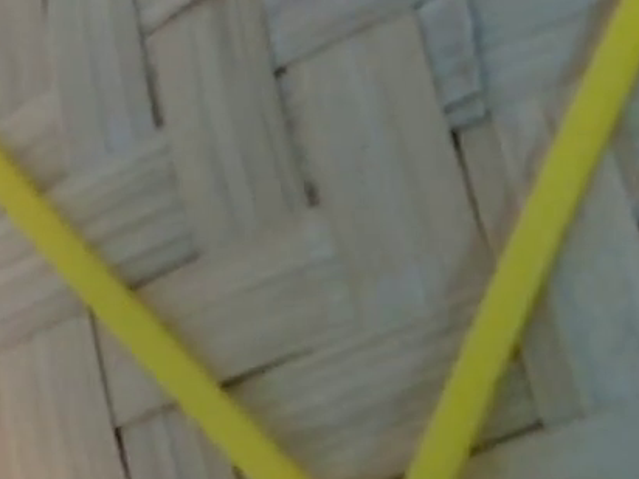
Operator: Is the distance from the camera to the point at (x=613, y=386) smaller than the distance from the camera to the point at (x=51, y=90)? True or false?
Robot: True.
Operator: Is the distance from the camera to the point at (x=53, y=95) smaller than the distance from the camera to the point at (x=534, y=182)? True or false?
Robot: False.
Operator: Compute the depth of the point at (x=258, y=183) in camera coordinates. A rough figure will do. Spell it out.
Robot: Fifteen centimetres.
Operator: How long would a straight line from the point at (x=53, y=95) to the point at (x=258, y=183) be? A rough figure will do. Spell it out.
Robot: Three centimetres.
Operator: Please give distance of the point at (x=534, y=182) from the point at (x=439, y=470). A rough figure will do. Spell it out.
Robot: Three centimetres.
